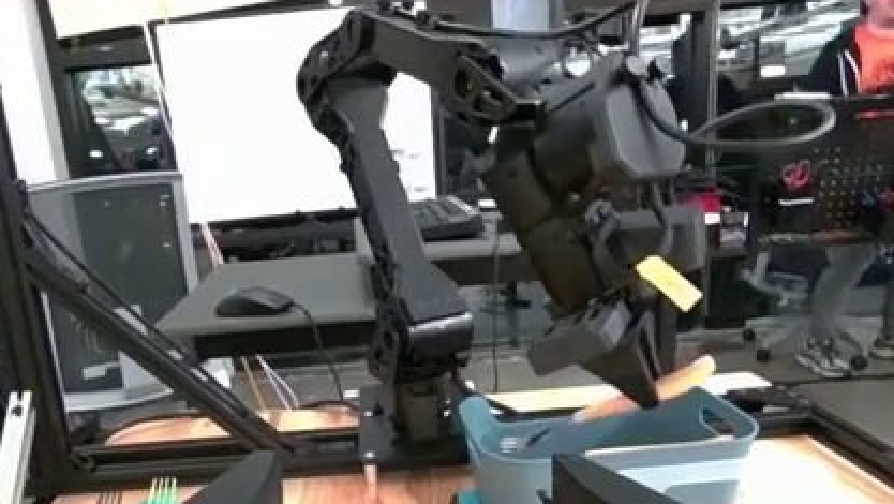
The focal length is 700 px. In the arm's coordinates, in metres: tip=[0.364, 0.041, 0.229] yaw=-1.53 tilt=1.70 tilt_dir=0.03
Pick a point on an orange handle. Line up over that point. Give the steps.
Orange handle: at (684, 378)
Spot straight below the gripper: below the image
Gap right in the image ≈ 0.212 m
Gap up in the image ≈ 0.375 m
Image right, in the arm's axes = (cos(yaw), sin(yaw)) = (cos(-1.53), sin(-1.53)) = (0.041, -0.999)
Image up, in the arm's axes = (-sin(yaw), cos(yaw)) = (0.999, 0.041)
Move = gap right · image right + gap up · image up = 0.212 · (0.041, -0.999) + 0.375 · (0.999, 0.041) = (0.383, -0.196) m
New position = tip + move = (0.364, 0.041) + (0.383, -0.196) = (0.747, -0.155) m
Distance to move = √(0.383² + (-0.196)²) = 0.430 m
Lined up before the move (within 0.02 m)? 0.430 ≥ 0.02, so no
